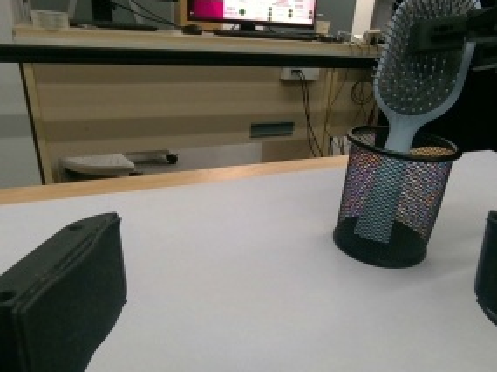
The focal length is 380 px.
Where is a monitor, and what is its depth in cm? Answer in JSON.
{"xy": [243, 16], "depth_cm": 168.3}
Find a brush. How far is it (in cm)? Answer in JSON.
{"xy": [419, 77], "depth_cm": 31.2}
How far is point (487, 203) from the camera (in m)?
0.45
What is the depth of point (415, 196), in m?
0.28
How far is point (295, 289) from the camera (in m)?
0.28
